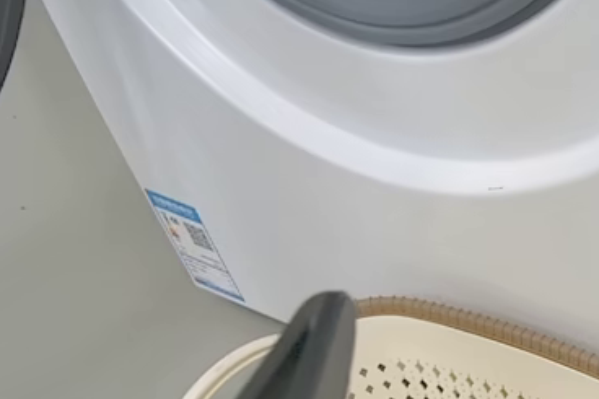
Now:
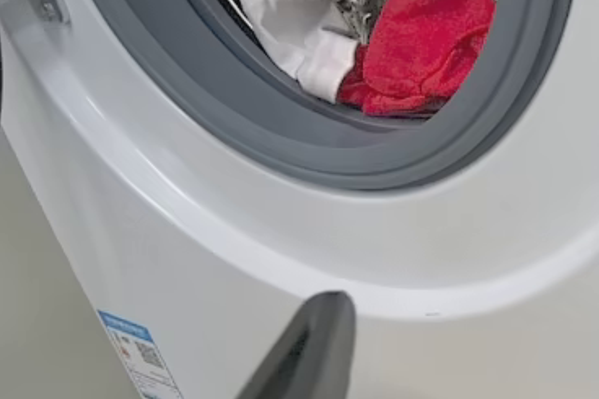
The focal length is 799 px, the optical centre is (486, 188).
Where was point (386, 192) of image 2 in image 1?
[444, 48]
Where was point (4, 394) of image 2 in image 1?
[59, 276]
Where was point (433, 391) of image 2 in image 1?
[494, 274]
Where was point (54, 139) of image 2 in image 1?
out of view
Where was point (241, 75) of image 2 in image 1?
out of view
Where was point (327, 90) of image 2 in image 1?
out of view
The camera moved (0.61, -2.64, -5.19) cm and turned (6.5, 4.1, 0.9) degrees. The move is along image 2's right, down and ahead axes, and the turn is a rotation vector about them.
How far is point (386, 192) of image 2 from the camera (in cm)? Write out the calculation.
Match in image 1: (444, 48)
Lens distortion: small
Without the rotation = (444, 48) rotated by (-6.5, -4.1, -0.9) degrees = (386, 141)
Disparity in y = 141 - 192 = -51 px
Pixels from centre = 141 - 188 = -47 px
Depth = (focal length * move down - pixels from centre * move ahead) / disparity = (799 * (-2.64) - (-47) * (-5.19)) / (-51) = (-2109.36 - 243.93) / (-51) = -2353.29 / (-51) = 46.1 cm
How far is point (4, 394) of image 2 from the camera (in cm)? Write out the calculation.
Match in image 1: (59, 276)
Lens distortion: too large to triangulate
Estimated depth ≈ 80.8 cm
